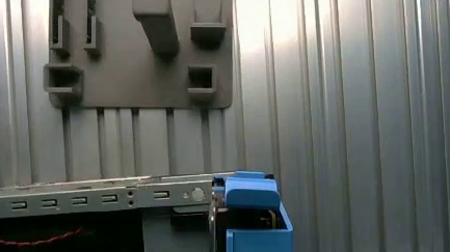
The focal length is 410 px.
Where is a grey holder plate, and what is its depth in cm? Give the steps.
Pixel: (108, 63)
Edge pixels: (50, 8), (231, 8)
Size in the image = 231 - 50 = 181 px
Physical size ≈ 19.9 cm
Distance from the camera = focal length × physical size / size in the image = 410 × 19.9 / 181 = 45.1 cm
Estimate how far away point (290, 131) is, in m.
0.48
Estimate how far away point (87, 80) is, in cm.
46.5
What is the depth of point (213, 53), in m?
0.47
